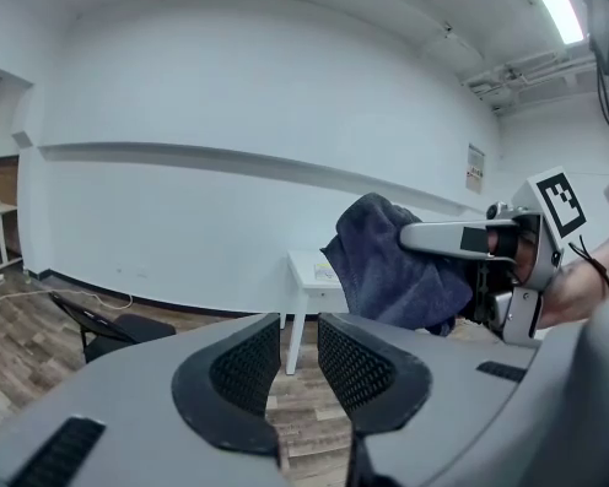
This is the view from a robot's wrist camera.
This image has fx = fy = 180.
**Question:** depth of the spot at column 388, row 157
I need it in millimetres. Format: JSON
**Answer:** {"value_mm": 1430}

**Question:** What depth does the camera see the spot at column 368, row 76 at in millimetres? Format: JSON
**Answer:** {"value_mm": 1203}

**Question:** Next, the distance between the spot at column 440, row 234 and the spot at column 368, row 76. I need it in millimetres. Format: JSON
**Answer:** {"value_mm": 1843}

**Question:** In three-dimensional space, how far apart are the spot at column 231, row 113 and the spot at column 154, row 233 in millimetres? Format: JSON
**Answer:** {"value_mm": 1178}

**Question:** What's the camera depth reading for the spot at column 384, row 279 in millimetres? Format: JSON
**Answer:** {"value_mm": 163}

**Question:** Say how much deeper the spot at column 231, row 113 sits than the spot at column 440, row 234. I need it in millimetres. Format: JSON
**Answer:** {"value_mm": 947}

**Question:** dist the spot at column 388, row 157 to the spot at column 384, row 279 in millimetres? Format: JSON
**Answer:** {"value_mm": 1622}

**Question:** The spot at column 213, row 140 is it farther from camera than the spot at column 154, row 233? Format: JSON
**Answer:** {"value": false}

